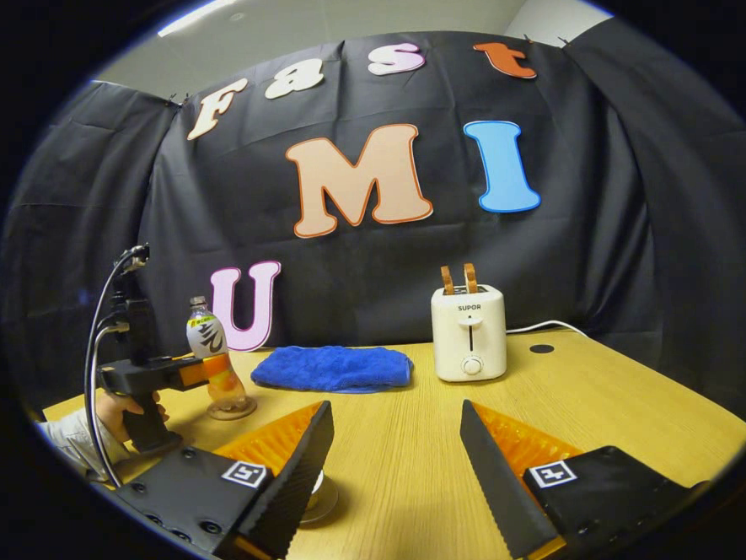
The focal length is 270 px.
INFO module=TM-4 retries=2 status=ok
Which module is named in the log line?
TM-4
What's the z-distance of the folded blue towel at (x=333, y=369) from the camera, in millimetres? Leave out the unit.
509
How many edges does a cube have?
12 edges
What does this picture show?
It shows a gripper's view of a table with a toaster, a towel and a bottle, in front of a dark curtain with letters on it.
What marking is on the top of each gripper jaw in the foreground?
Each jaw has a square black and white tag on it.
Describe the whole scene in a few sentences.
A wooden table stands in front of a black cloth backdrop decorated with large colourful letters. On the table are a white toaster with two slices sticking out, a folded blue towel and a drink bottle. Two gripper jaws reach in from the bottom, and a hand at the left holds another black and orange device near the bottle.
